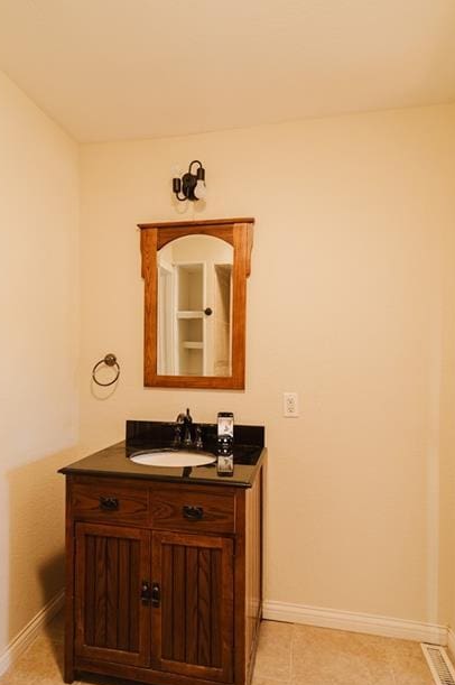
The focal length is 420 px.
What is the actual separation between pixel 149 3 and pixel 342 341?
156cm

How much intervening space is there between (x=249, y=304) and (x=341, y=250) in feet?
1.74

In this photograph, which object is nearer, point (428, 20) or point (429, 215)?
point (428, 20)

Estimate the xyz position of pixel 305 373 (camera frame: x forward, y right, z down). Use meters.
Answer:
(2.12, 0.40, 0.16)

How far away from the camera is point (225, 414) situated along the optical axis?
2021 millimetres

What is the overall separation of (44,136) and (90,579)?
2055mm

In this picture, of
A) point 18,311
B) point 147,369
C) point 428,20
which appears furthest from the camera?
point 147,369

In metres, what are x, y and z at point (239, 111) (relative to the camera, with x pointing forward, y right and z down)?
(2.09, 0.06, -1.12)

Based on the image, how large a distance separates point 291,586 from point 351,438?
2.71 ft

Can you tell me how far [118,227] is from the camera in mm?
2356

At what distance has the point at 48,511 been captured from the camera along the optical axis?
6.80 feet

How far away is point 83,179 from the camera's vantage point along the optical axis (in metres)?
2.40

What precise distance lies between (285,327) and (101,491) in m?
1.16

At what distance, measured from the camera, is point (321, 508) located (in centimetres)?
209

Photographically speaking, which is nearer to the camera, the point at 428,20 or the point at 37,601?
the point at 428,20

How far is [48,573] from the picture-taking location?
2.06 m

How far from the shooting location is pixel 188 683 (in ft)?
5.05

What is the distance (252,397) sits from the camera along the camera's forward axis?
217cm

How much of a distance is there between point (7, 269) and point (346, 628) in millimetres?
2334

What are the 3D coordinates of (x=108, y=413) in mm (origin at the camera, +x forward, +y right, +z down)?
(2339, -675, 402)

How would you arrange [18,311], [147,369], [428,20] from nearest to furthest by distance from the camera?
[428,20] < [18,311] < [147,369]

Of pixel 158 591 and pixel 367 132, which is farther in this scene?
pixel 367 132

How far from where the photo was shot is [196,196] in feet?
7.18
